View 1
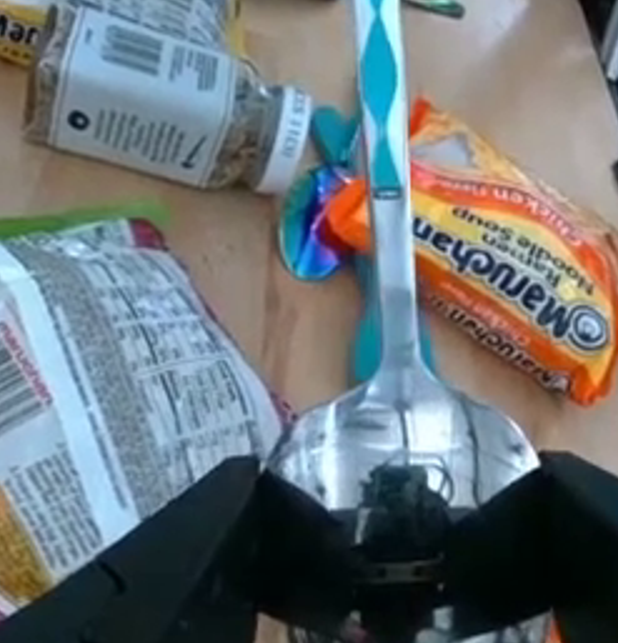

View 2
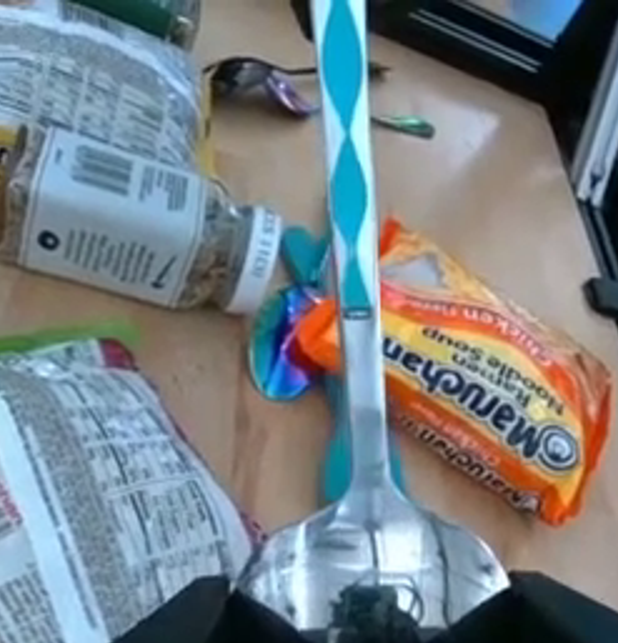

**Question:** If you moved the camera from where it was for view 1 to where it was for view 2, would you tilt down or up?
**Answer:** up

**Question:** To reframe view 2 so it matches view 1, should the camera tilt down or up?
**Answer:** down

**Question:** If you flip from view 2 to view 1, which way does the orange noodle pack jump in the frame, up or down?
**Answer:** up

